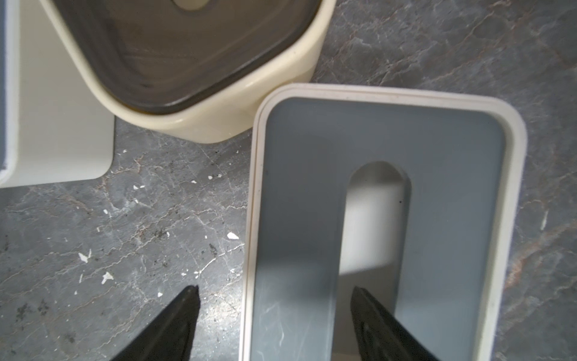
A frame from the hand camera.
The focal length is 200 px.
[request] From where this photo was taken, how far away is the spot at pixel <261, 347> in centimetres?
[reply] The distance between the lens and the spot at pixel <261, 347> is 10.5 cm.
[request] Depth estimate for the spot at pixel <401, 39>, please. [centimetres]
[reply] From where the picture was taken, the spot at pixel <401, 39> is about 14.6 cm away.
[request] Would you say the spot at pixel <501, 94> or the spot at pixel <412, 250> is farther from the camera?
[reply] Out of the spot at pixel <501, 94> and the spot at pixel <412, 250>, the one further from the camera is the spot at pixel <501, 94>.
[request] Can you estimate how far the spot at pixel <501, 94> is from the spot at pixel <189, 161> in centimetres?
[reply] From the spot at pixel <189, 161> to the spot at pixel <501, 94> it is 23.6 cm.
[request] How far is the spot at pixel <244, 295> from where the picture was taken in centimetres?
[reply] The camera sees the spot at pixel <244, 295> at a depth of 10.3 cm.
[request] Depth to the spot at pixel <189, 161>, please. [centimetres]
[reply] The z-distance from the camera to the spot at pixel <189, 161> is 15.8 cm.
